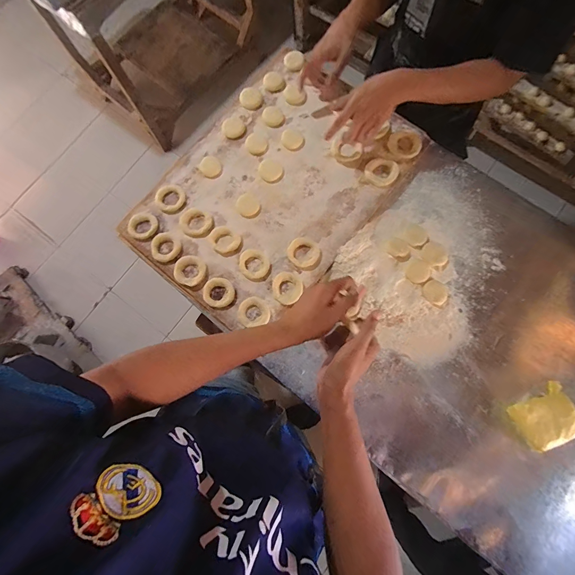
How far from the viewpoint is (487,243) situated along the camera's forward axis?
0.677m

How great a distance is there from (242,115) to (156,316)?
51.80 inches

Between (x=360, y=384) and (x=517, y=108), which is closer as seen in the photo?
(x=360, y=384)

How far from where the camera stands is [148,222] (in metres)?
0.705

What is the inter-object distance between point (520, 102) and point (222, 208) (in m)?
1.414

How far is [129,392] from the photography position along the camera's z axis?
1.350 feet

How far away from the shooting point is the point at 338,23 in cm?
64.8

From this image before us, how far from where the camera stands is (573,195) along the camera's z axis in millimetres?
1536

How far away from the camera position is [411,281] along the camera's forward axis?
2.150ft

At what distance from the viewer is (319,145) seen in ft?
2.350

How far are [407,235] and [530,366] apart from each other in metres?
0.419

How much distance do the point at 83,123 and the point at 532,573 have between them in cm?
261.4

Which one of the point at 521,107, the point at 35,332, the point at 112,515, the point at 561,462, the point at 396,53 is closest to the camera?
the point at 112,515

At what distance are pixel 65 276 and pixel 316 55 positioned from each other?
5.324 feet

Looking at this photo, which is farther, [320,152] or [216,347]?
[320,152]

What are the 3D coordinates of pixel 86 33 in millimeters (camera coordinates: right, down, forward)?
(-746, -941, 1181)

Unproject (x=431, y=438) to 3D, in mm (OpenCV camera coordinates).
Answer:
(276, 290, 610)

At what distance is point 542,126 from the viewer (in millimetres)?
1315

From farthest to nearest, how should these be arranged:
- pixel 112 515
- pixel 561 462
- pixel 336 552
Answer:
pixel 561 462 → pixel 336 552 → pixel 112 515

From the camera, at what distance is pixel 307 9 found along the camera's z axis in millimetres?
1701

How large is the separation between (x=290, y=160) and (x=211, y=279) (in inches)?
12.50

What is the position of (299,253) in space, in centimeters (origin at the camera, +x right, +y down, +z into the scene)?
(2.5, -7.1, 67.0)
